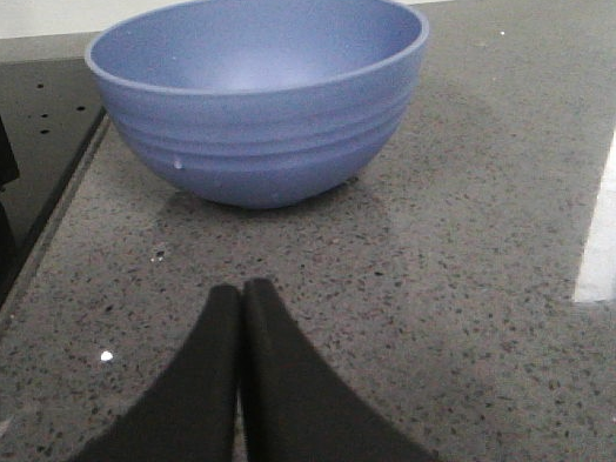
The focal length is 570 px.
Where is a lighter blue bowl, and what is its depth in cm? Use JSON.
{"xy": [255, 100], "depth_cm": 19.4}
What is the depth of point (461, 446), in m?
0.16
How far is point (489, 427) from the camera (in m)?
0.16
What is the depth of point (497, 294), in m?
0.20
